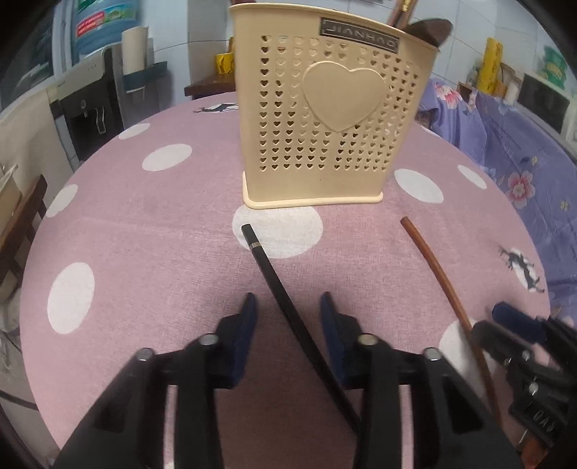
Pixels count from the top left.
<question>how far between the surface at (x=286, y=56) and the surface at (x=408, y=218)
Use cm. Answer in JSON.</question>
<answer>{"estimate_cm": 17.4}</answer>
<question>Which is nearer in depth, the surface at (x=408, y=218) or the surface at (x=189, y=126)? Answer in JSON.</question>
<answer>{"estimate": "surface at (x=408, y=218)"}</answer>
<question>Compared with the surface at (x=265, y=325), is the surface at (x=323, y=204) closer to the camera? Answer in JSON.</question>
<answer>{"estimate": false}</answer>
<question>Which is nearer to us in this shot, the surface at (x=439, y=147) or the surface at (x=182, y=358)? Answer in JSON.</question>
<answer>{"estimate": "surface at (x=182, y=358)"}</answer>
<question>Tell me how far into the scene the surface at (x=286, y=56) sits, measured from the camera. Use cm. Answer in JSON.</question>
<answer>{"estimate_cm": 9.1}</answer>
<question>How far from the surface at (x=323, y=204) is the surface at (x=189, y=126), in cm? Answer in JSON.</question>
<answer>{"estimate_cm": 27.8}</answer>
